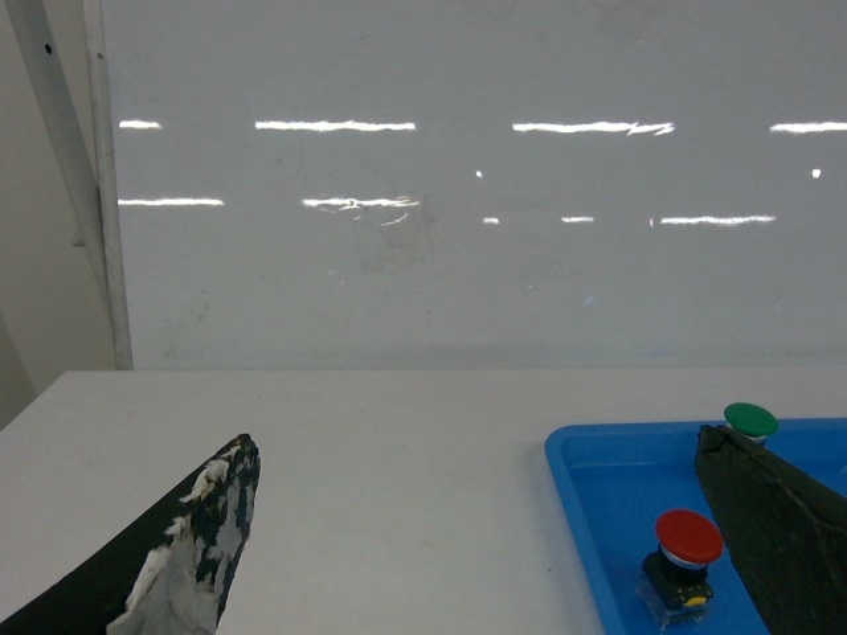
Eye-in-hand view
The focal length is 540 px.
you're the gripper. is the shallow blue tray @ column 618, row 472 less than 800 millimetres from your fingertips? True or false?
true
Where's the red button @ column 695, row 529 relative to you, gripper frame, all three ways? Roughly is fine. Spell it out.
right: one hundred forty-nine millimetres, down: one hundred ninety-seven millimetres and forward: one hundred thirty-eight millimetres
